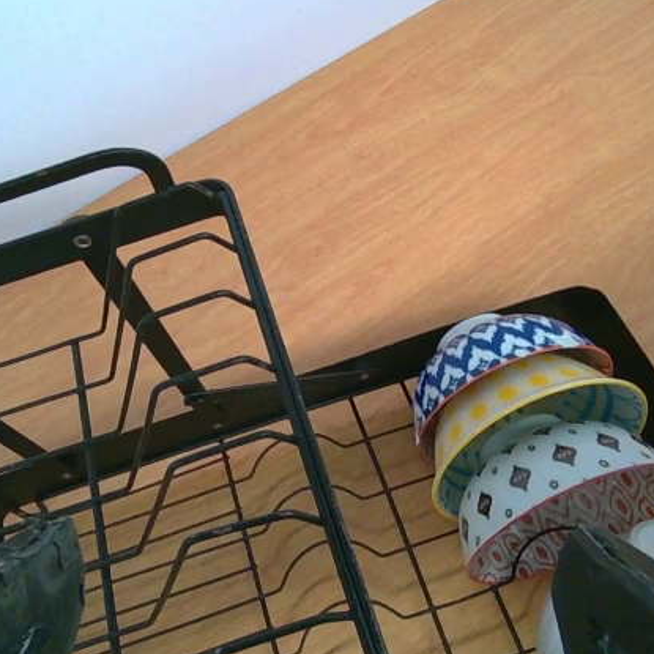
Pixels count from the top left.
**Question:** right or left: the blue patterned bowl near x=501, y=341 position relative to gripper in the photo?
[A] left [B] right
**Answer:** [B]

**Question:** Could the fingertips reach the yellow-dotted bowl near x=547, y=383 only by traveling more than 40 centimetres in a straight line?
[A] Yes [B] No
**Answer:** [B]

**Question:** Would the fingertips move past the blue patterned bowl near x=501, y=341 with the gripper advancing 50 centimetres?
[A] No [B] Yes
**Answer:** [B]

